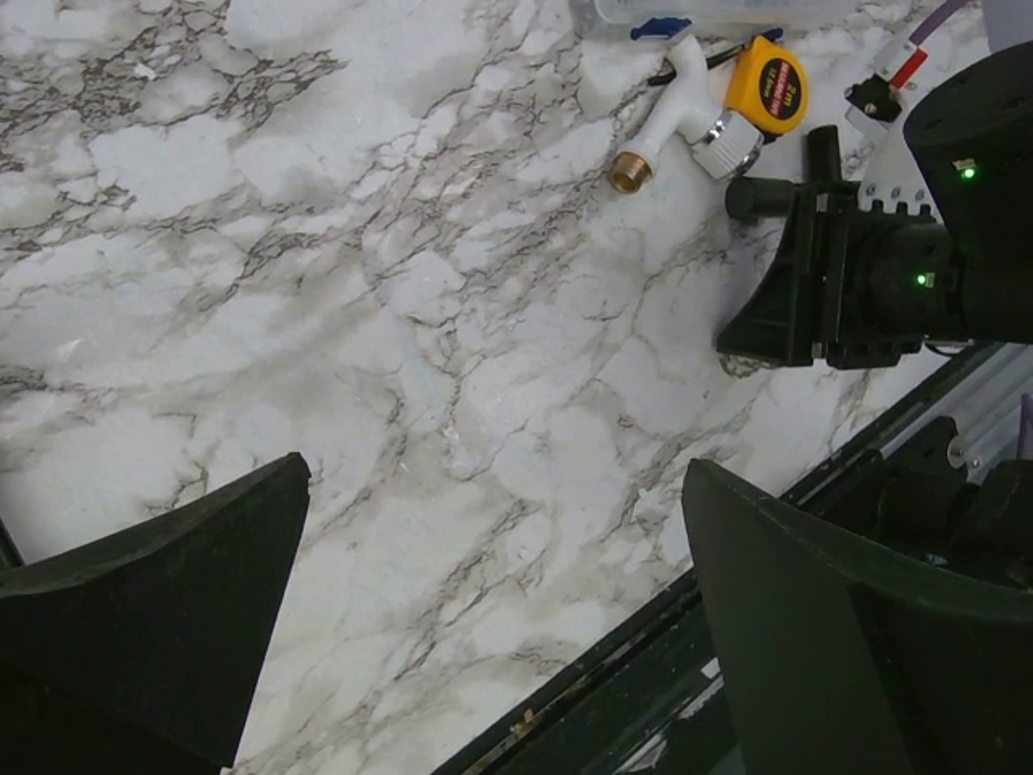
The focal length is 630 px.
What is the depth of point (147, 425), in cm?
29.6
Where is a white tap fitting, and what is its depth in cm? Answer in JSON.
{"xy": [727, 144], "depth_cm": 39.1}
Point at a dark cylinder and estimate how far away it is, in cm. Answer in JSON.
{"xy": [751, 197], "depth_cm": 41.4}
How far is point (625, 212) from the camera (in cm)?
40.2
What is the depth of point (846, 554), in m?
0.088
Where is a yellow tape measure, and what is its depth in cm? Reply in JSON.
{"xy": [769, 89], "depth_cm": 41.9}
